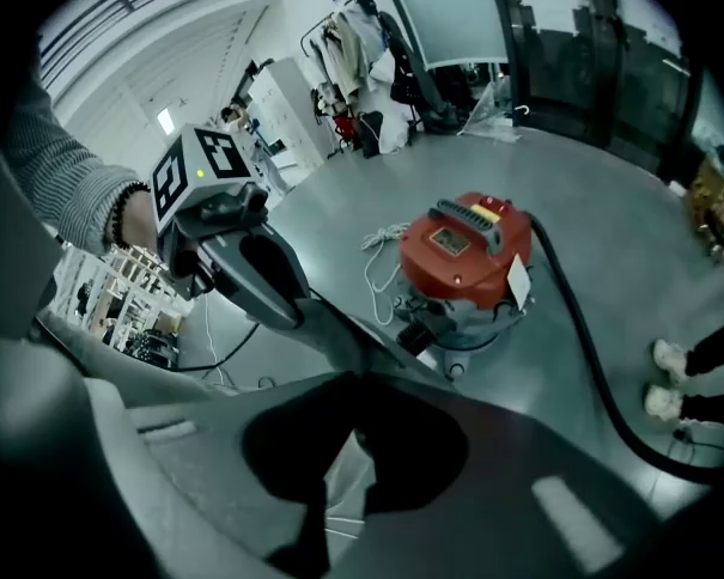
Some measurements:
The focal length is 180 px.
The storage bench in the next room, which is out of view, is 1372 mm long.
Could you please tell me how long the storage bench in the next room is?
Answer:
The storage bench in the next room is 1372 mm long.
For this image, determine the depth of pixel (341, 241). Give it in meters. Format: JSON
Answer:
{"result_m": 1.092}
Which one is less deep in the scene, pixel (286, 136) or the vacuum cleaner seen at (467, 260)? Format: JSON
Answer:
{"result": "vacuum cleaner seen at (467, 260)"}
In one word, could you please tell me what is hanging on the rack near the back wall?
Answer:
Clothes
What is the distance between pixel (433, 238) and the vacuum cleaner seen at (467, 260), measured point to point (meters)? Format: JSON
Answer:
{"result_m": 0.071}
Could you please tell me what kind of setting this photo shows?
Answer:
An indoor room
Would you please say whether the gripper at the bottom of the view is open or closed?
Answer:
The gripper looks slightly open, with a narrow gap between its fingers.
